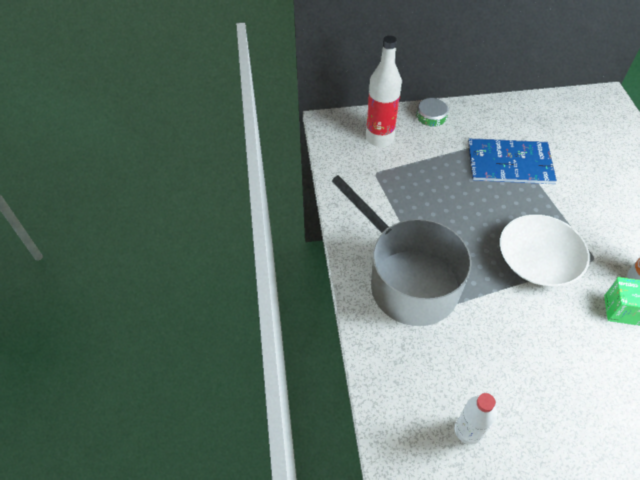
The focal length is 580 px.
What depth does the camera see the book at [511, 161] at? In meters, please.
1.49 m

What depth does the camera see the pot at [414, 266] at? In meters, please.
1.31 m

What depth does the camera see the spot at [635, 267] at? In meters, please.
1.26 m

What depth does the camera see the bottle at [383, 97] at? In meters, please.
1.40 m

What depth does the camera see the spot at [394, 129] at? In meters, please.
1.51 m

